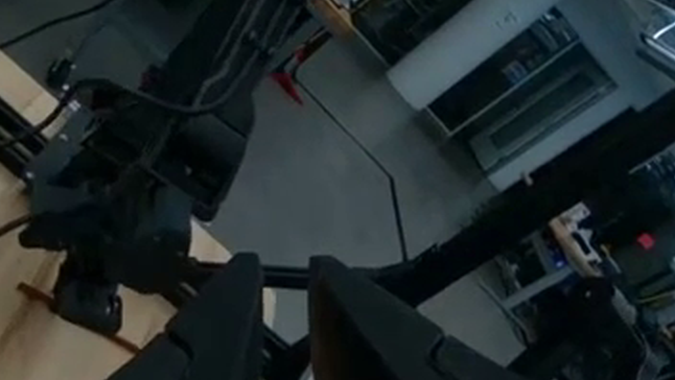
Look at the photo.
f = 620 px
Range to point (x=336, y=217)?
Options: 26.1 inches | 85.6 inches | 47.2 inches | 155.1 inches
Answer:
155.1 inches
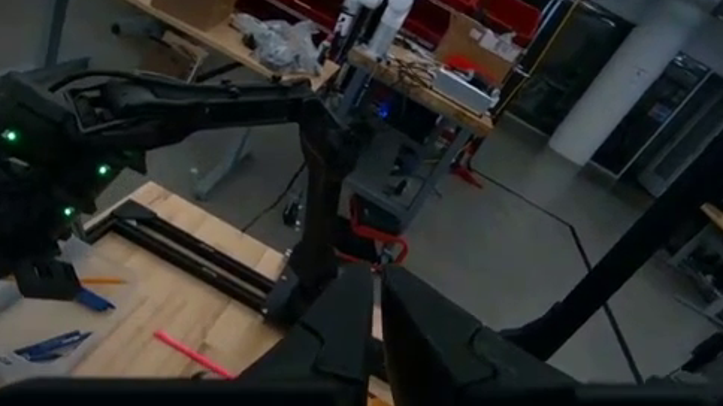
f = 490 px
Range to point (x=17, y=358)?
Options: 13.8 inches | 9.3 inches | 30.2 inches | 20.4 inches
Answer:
20.4 inches
